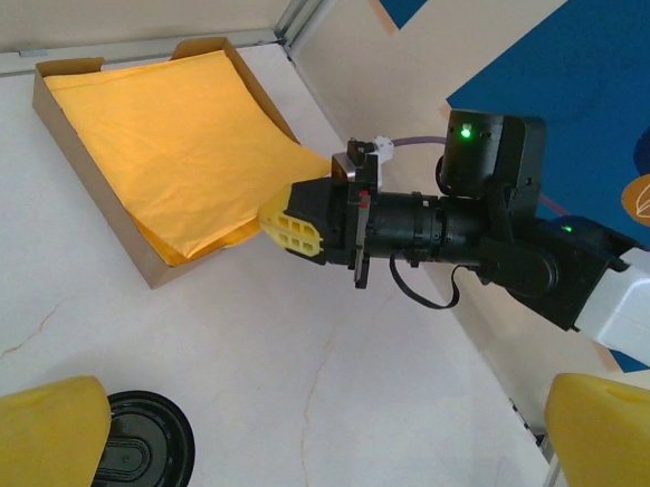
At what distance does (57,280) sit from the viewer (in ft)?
1.162

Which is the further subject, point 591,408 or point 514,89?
point 514,89

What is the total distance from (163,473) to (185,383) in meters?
0.078

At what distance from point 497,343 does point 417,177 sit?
0.278 m

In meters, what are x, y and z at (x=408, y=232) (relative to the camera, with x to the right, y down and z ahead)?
(0.066, -0.009, 0.348)

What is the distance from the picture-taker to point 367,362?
49.9 cm

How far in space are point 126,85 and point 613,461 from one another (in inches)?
17.62

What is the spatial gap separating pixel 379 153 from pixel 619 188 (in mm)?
286

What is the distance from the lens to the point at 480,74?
0.533 m

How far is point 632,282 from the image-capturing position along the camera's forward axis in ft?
0.877

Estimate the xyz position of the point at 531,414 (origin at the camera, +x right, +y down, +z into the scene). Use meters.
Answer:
(0.310, 0.257, 0.664)

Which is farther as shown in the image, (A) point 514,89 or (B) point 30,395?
(A) point 514,89

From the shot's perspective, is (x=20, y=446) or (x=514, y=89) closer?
(x=20, y=446)

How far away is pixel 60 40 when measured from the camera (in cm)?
44.8

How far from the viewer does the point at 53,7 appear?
0.408 metres

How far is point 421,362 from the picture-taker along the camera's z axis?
0.544 m

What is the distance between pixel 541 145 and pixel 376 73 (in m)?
0.352

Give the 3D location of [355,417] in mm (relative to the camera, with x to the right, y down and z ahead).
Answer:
(32, 182, 463)

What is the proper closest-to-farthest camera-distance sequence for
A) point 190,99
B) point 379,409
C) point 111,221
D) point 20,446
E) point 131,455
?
point 20,446, point 131,455, point 111,221, point 190,99, point 379,409

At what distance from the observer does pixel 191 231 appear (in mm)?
391

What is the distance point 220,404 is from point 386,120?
1.469 feet

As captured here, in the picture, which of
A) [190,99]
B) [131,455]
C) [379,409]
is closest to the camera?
[131,455]

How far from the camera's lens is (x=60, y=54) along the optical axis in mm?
445
